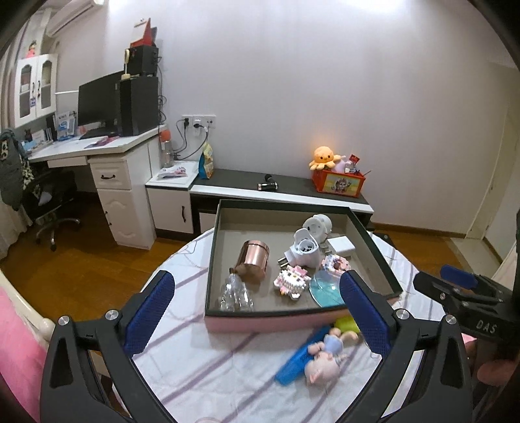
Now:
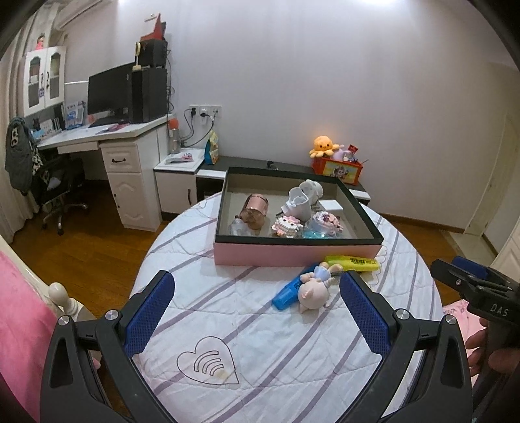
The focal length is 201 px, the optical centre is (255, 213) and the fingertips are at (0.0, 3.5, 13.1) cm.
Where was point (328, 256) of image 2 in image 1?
[339, 319]
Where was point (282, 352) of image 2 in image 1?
out of view
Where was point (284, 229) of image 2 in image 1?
[289, 286]
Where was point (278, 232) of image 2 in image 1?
[281, 289]
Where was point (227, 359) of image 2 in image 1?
out of view
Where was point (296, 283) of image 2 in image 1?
[302, 354]
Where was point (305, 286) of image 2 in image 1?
[314, 365]
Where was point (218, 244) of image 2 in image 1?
[209, 318]
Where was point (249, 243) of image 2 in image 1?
[247, 317]
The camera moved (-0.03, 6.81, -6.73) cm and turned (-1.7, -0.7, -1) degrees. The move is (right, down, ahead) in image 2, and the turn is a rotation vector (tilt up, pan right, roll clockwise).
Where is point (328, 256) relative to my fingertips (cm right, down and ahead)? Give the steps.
Same point in image 1: (339, 319)
Lens distortion: too large to triangulate
Depth ≈ 29.4 cm
Right of the camera ≈ 11.3 cm
Down from the camera ≈ 6.6 cm
Offset = (right, down, depth) − fingertips = (11.3, 6.6, 29.4) − (0.0, 3.5, 13.1) = (11.3, 3.1, 16.3) cm
Would closing now pinch that exact spot? no
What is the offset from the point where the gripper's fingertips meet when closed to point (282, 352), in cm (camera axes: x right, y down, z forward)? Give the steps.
Same point in image 1: out of view, so can't triangulate
Depth ≈ 19.0 cm
Right of the camera ≈ 3.2 cm
Down from the camera ≈ 15.9 cm
Offset = (right, down, depth) − fingertips = (3.2, 15.9, 19.0) − (0.0, 3.5, 13.1) = (3.2, 12.4, 5.9) cm
Would closing now pinch that exact spot? no
